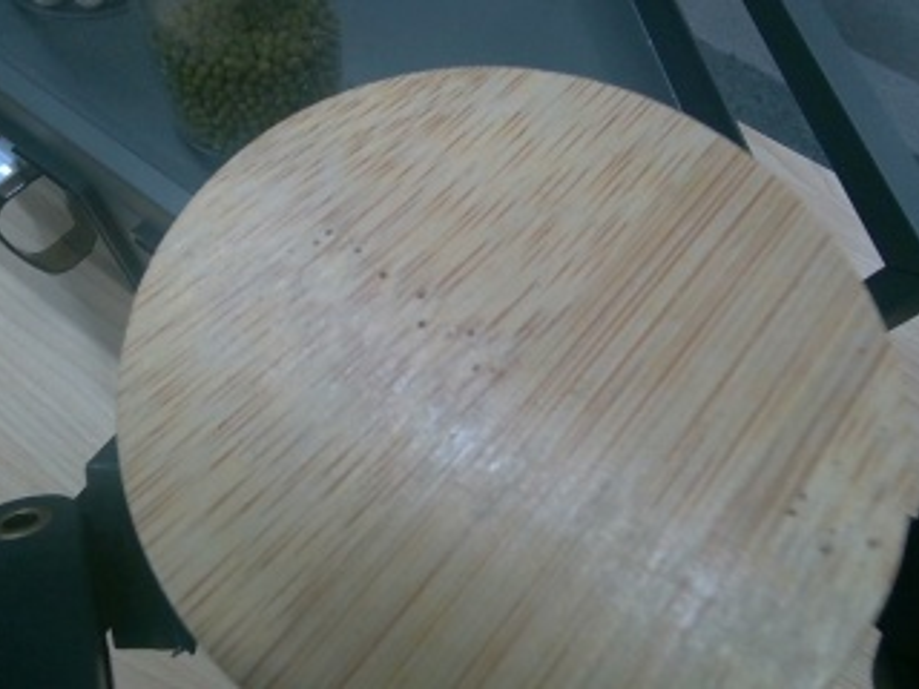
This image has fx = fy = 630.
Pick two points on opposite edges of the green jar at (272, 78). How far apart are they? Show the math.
Physical size ~ 5.2 cm
Endpoints: (165, 78), (337, 78)
Size in pixels = 337 - 165 = 172 px
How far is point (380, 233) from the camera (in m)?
0.071
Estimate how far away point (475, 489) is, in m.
0.061
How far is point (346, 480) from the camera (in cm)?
6.2
